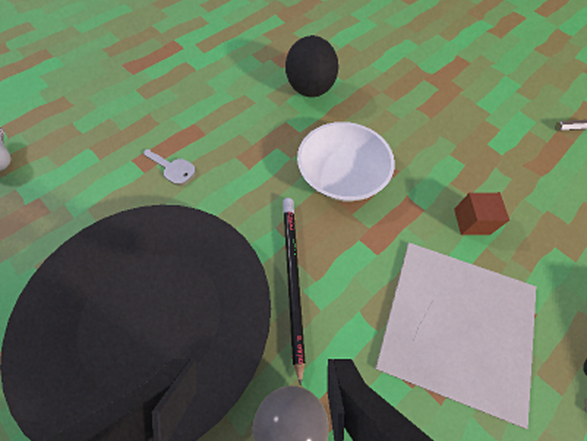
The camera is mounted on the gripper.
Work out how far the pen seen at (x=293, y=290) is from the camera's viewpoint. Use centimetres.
Approximately 21.5cm
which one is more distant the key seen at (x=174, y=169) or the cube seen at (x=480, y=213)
The key
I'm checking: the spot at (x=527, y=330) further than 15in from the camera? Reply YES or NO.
NO
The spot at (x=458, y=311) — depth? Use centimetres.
Approximately 21.1cm
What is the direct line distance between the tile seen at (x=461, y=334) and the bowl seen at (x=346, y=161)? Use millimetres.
Approximately 168mm
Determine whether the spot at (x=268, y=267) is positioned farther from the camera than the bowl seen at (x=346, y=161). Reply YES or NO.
NO
